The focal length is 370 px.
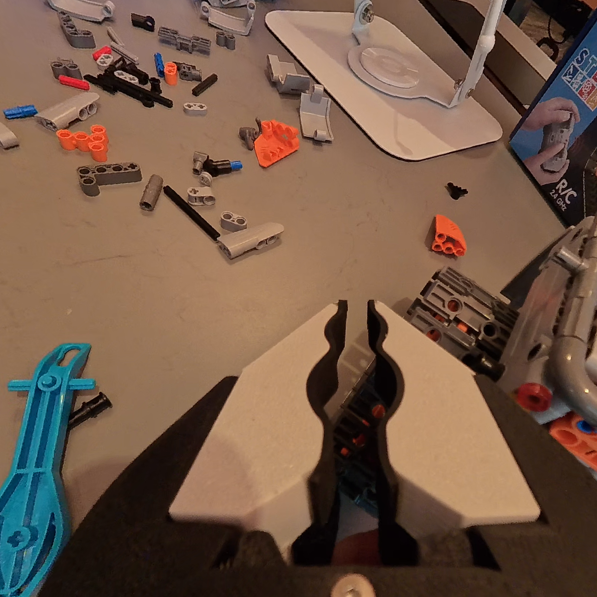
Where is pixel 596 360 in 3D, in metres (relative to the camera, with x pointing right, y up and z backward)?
(0.072, -0.015, -0.079)

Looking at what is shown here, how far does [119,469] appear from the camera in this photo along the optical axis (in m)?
0.158

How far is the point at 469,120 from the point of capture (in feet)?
1.227

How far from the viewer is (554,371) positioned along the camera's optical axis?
0.263 ft

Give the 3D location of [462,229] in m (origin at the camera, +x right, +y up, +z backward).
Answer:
(0.131, 0.052, -0.283)

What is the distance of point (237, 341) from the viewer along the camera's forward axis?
19.9 cm

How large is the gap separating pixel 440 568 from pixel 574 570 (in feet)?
0.070

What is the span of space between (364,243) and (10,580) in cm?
22.8

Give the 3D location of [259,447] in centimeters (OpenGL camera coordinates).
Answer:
(-0.7, -3.0, -7.4)

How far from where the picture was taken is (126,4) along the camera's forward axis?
0.368m

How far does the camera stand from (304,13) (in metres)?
0.425

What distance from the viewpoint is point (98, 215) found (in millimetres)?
233

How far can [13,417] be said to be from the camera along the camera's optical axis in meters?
0.165

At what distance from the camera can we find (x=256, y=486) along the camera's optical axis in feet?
0.217

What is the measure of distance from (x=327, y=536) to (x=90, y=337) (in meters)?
0.140
